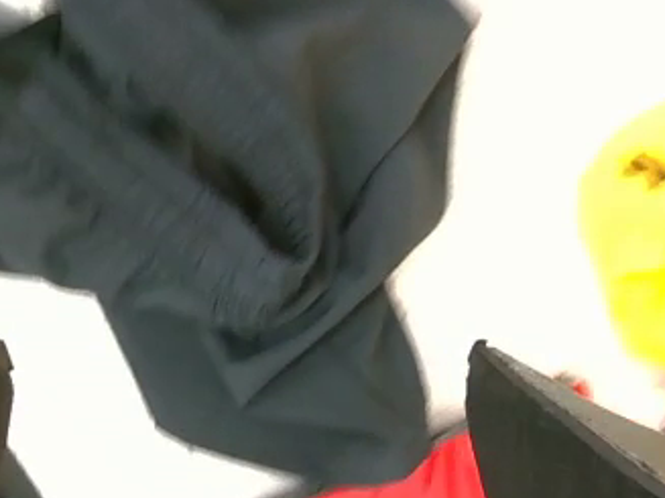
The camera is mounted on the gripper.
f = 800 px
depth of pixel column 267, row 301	33.0 centimeters
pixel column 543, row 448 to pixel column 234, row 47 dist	24.9 centimeters
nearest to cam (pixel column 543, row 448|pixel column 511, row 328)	pixel column 543, row 448
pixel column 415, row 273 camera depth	41.5 centimeters
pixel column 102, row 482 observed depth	37.6 centimeters
